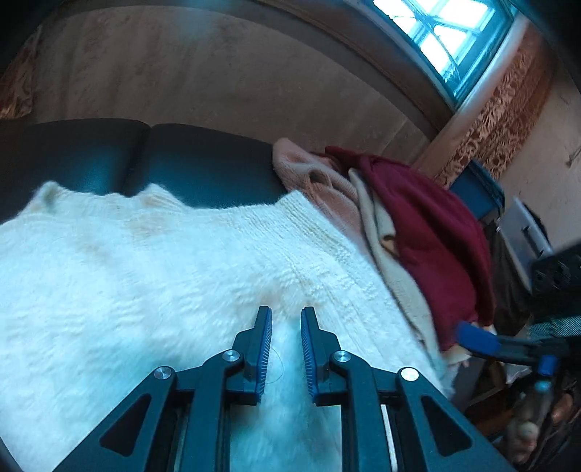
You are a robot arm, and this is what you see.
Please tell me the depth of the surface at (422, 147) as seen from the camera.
741 millimetres

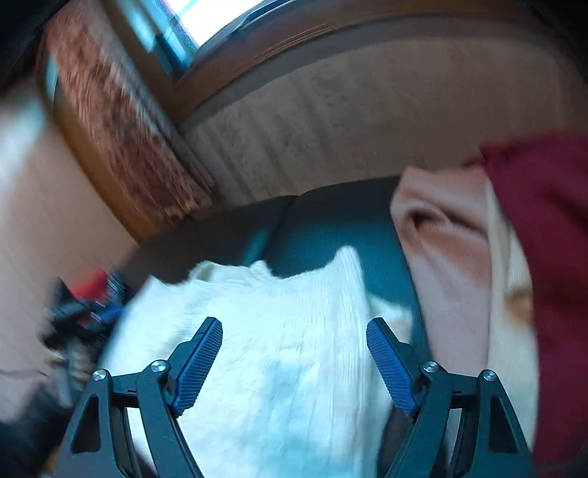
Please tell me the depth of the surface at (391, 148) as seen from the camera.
462 millimetres

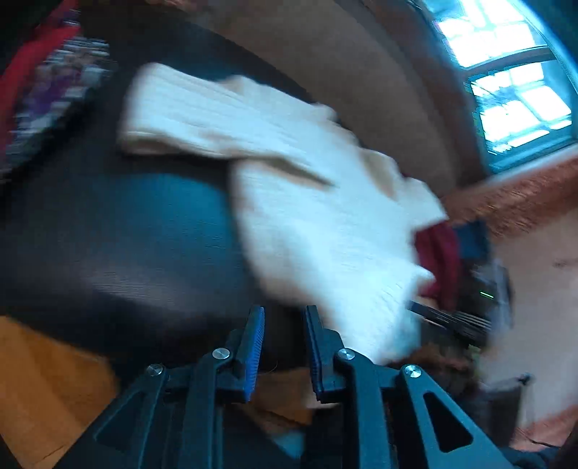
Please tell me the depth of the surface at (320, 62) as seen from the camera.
578 millimetres

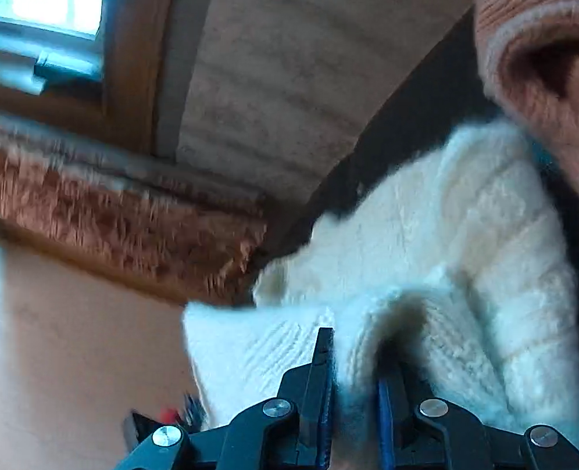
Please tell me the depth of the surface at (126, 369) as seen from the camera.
1511 millimetres

